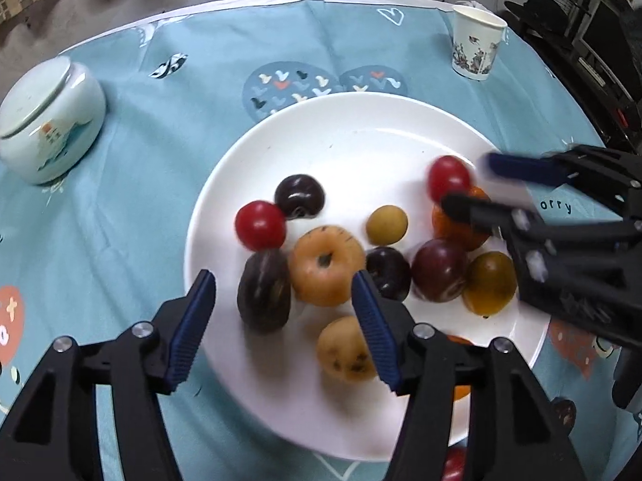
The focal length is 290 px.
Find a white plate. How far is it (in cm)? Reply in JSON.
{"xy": [375, 124], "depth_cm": 21.9}
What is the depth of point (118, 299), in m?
0.17
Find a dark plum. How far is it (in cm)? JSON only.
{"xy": [263, 296], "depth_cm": 13.5}
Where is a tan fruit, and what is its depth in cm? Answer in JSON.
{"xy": [324, 271], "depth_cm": 14.4}
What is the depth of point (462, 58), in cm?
26.6
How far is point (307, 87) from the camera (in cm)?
26.6
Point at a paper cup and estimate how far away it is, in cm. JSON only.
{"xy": [477, 45], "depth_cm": 23.6}
